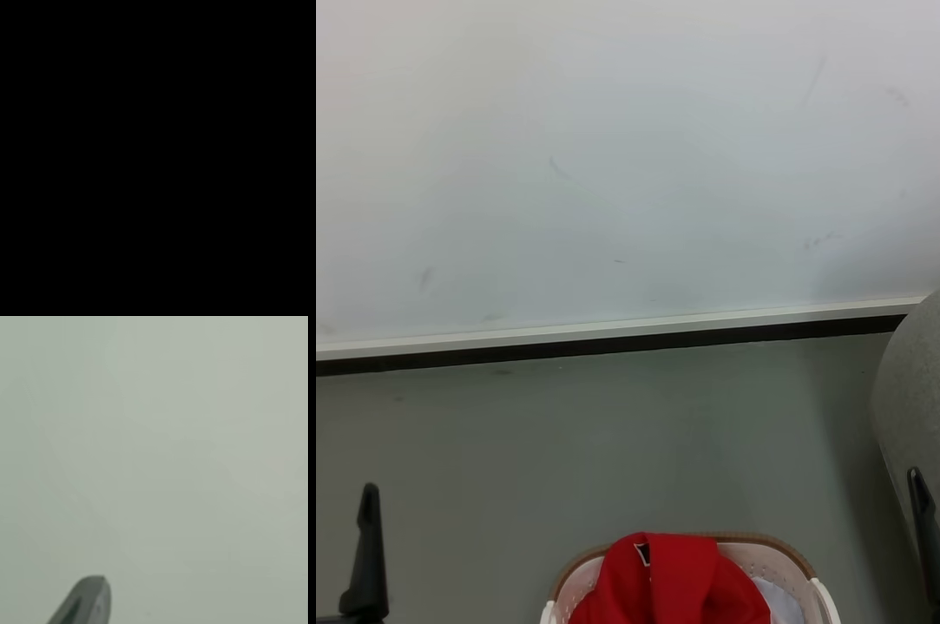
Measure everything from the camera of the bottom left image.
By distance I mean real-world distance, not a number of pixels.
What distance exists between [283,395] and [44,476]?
33.4 cm

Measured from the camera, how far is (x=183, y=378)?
64.4 cm

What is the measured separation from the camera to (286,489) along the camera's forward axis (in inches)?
25.38

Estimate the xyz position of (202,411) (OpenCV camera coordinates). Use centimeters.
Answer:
(6.0, -7.1, 64.9)

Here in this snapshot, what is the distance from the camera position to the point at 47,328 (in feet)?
2.21

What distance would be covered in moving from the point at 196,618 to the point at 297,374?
1.189 ft

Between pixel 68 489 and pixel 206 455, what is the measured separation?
197 millimetres

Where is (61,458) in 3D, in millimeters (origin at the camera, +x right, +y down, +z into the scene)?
(-122, -13, 711)

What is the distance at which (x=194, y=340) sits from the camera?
0.63 m

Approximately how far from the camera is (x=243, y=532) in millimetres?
673

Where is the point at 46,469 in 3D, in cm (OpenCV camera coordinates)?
(-14.3, 0.2, 72.0)

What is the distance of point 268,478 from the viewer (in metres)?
0.65

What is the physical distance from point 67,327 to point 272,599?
1.432ft

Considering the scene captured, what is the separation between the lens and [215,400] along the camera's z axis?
64.2cm

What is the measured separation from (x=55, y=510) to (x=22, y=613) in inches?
7.36

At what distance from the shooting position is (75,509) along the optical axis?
725 millimetres

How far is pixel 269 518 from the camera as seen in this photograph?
659 mm

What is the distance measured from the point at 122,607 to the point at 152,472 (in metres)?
0.21
